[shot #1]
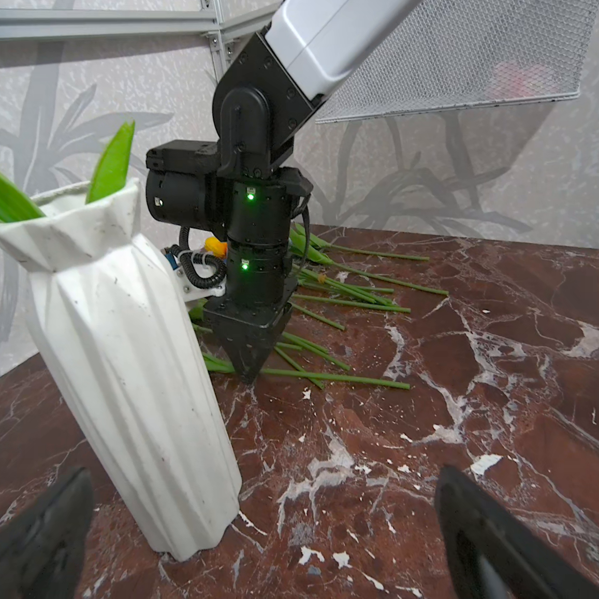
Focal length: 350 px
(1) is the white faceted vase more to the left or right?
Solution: Left.
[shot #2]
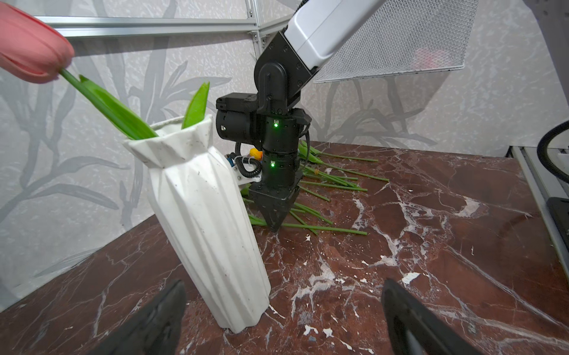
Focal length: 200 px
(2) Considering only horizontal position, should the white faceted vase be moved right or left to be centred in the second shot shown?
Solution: Right.
